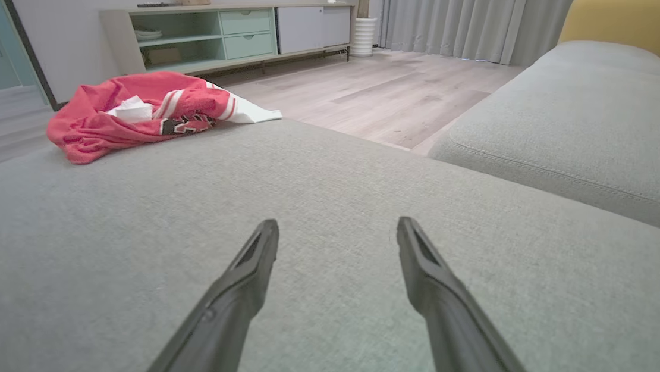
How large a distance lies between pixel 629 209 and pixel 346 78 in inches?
87.57

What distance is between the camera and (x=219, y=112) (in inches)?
16.46

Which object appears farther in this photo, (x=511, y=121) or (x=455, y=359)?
(x=511, y=121)

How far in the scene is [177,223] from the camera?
24.6 cm

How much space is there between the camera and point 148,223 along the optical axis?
0.815ft

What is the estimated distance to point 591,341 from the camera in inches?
5.93

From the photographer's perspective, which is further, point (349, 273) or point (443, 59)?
point (443, 59)

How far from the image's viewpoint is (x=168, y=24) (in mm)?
1903

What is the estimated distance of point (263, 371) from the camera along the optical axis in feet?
0.474

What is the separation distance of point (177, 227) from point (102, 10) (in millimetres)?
2162

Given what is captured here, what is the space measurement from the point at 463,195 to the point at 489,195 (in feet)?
0.091

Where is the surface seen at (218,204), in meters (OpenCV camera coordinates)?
(-0.101, 0.017, 0.266)

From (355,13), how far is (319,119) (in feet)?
5.975

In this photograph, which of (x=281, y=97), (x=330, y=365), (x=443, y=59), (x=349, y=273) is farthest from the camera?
(x=443, y=59)

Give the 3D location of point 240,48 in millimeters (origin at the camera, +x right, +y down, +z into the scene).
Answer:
(-626, -961, 2108)

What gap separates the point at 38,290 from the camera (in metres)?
0.198

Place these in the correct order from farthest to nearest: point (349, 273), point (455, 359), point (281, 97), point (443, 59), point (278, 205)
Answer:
point (443, 59) → point (281, 97) → point (278, 205) → point (349, 273) → point (455, 359)

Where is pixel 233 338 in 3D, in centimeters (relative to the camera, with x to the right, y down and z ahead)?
(-2.3, 3.7, 6.9)

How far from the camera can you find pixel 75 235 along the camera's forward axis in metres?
0.242

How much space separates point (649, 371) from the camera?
13.5 cm

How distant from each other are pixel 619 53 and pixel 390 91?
1.222 m

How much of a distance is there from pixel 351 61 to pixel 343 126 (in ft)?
5.806

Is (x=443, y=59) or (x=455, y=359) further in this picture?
(x=443, y=59)
